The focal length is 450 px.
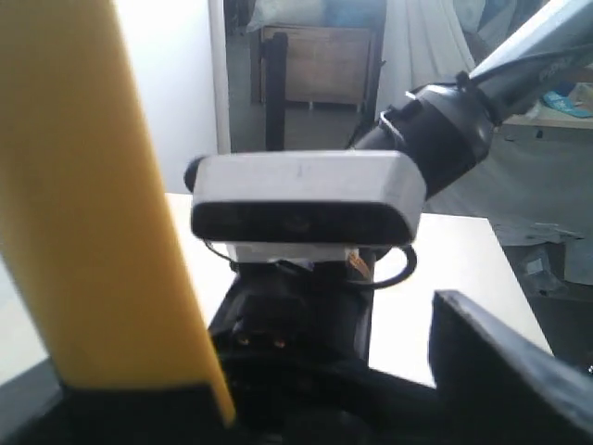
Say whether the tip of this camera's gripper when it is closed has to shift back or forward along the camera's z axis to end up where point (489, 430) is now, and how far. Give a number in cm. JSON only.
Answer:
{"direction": "back", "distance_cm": 3.1}

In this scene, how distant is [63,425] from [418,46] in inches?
86.42

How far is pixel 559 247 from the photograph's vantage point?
217.9 cm

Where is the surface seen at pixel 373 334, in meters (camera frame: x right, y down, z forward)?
(0.096, 0.161, 0.557)

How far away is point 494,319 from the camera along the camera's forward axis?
3.92 inches

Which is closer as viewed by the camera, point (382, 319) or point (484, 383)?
point (484, 383)

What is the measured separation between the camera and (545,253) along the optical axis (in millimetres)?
2111

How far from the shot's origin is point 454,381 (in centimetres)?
10.4

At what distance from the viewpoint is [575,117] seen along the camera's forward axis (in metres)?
1.469

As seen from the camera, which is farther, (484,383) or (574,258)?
(574,258)

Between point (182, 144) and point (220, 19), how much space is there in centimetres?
47.2

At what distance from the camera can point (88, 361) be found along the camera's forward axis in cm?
7.0

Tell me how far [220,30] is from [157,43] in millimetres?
437

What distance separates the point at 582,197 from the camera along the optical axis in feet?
6.768

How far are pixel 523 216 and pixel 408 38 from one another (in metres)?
0.999

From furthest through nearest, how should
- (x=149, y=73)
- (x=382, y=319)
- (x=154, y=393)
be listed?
(x=149, y=73), (x=382, y=319), (x=154, y=393)

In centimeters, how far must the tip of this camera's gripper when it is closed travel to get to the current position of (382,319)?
48.9

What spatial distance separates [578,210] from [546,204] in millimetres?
137

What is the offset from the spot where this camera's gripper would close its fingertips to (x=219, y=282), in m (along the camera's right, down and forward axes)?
(-0.109, 0.082, 0.526)

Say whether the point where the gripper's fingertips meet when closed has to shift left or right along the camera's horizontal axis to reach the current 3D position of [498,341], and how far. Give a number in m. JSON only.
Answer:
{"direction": "right", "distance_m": 0.038}

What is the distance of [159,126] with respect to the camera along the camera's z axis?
1048mm

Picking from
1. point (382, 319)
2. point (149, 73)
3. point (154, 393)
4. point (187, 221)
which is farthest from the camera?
point (149, 73)

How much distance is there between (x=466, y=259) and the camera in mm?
708

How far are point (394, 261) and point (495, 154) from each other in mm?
1624

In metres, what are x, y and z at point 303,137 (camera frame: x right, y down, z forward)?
(0.055, -0.422, 2.993)

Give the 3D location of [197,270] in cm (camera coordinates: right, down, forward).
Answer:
(-14.3, 10.1, 67.1)

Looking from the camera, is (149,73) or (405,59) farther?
(405,59)
